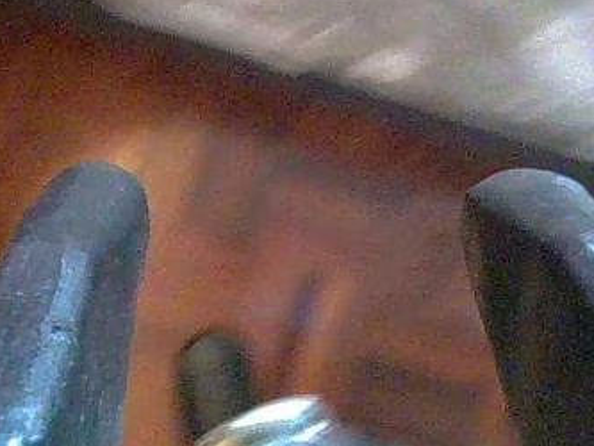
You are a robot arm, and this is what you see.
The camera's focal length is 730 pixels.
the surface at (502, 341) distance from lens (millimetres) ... 94
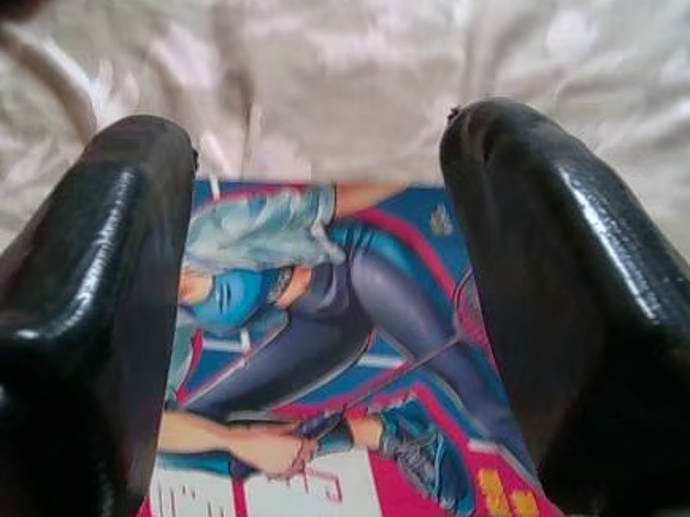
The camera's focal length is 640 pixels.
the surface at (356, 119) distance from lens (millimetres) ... 302
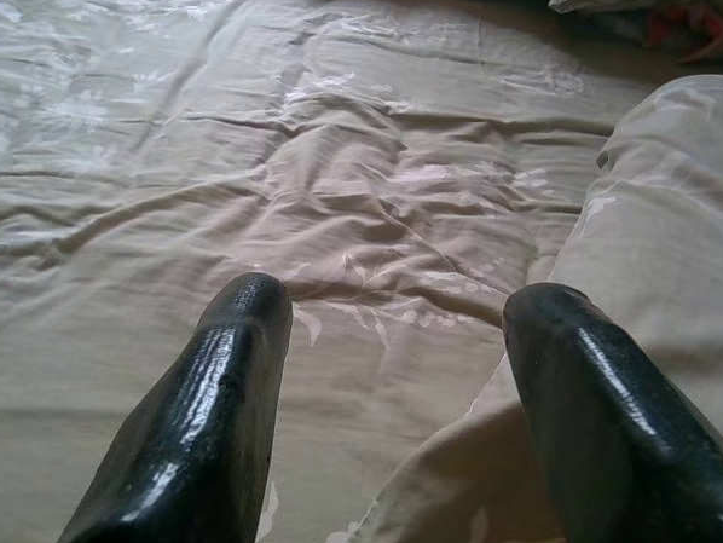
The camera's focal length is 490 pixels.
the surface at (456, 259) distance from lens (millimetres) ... 463
